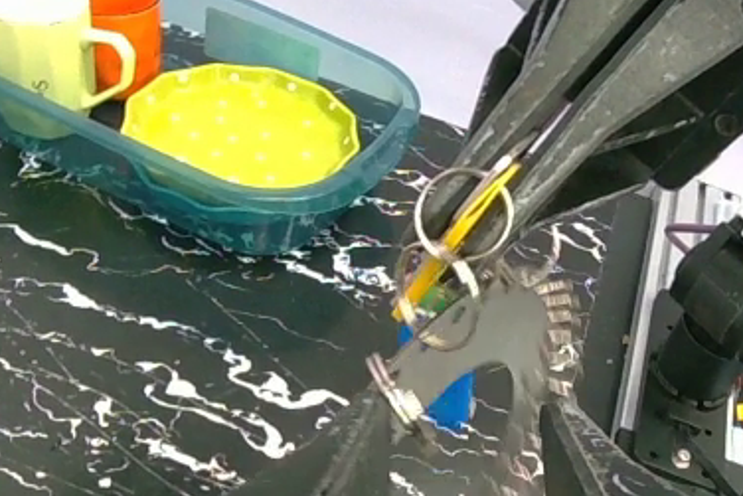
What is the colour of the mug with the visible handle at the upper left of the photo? Pale yellow-green
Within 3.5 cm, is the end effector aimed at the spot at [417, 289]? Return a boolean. true
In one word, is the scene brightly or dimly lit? Brightly
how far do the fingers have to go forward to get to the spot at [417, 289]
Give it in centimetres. 2.3 cm
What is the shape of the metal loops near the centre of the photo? Circular rings
